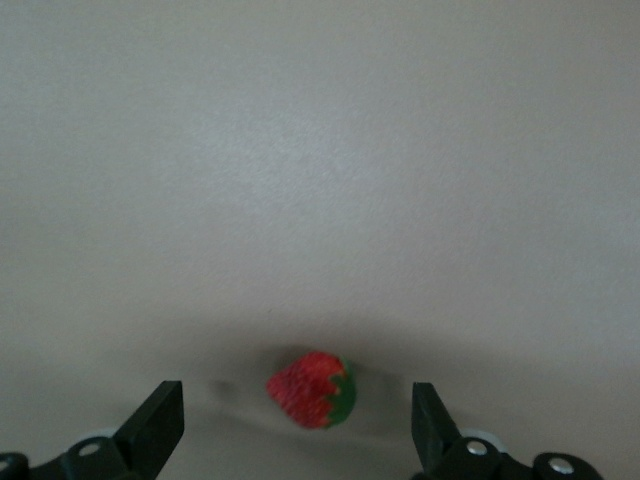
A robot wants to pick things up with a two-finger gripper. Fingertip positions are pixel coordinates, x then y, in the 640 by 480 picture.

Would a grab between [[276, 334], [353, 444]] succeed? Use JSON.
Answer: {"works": true}

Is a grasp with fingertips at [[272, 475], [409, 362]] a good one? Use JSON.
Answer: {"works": false, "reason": "slips"}

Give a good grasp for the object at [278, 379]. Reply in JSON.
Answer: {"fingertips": [[243, 382], [380, 392]]}

